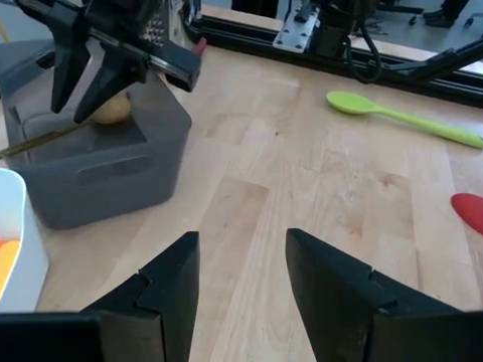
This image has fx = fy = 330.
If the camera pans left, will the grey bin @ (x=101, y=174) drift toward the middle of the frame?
yes
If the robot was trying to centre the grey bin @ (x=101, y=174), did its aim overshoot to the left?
no
